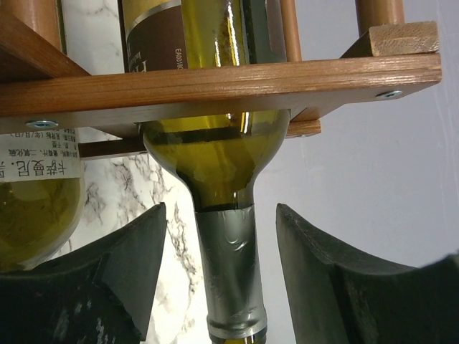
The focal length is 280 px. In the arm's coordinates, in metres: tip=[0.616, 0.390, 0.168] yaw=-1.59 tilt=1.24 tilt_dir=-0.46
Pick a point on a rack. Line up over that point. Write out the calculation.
Rack: at (392, 62)
Going straight down, the gripper lands at: (220, 210)
Gap right in the image ≈ -0.029 m (measured parallel to the ground, though from here the point appears right of the landing spot)
Gap up in the image ≈ 0.037 m
Image right, in the arm's axes = (cos(yaw), sin(yaw)) = (cos(-1.59), sin(-1.59)) = (-0.019, -1.000)
Image up, in the arm's axes = (-sin(yaw), cos(yaw)) = (1.000, -0.019)
Move = gap right * image right + gap up * image up = -0.029 * (-0.019, -1.000) + 0.037 * (1.000, -0.019) = (0.038, 0.028) m
Goal = tip + move = (0.616, 0.390) + (0.038, 0.028) = (0.654, 0.418) m
Length of the move = sqrt(0.038^2 + 0.028^2) = 0.047 m
Lined up already (within 0.02 m)? 0.047 >= 0.02, so no
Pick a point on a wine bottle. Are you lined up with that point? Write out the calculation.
Wine bottle: at (217, 153)
Going straight down, the gripper lands at: (220, 210)
Gap right in the image ≈ -0.030 m
Gap up in the image ≈ 0.021 m
Image right, in the arm's axes = (cos(yaw), sin(yaw)) = (cos(-1.59), sin(-1.59)) = (-0.019, -1.000)
Image up, in the arm's axes = (-sin(yaw), cos(yaw)) = (1.000, -0.019)
Move = gap right * image right + gap up * image up = -0.030 * (-0.019, -1.000) + 0.021 * (1.000, -0.019) = (0.022, 0.030) m
Goal = tip + move = (0.616, 0.390) + (0.022, 0.030) = (0.638, 0.420) m
Length of the move = sqrt(0.022^2 + 0.030^2) = 0.037 m
Lined up (within 0.02 m)? 0.037 >= 0.02, so no
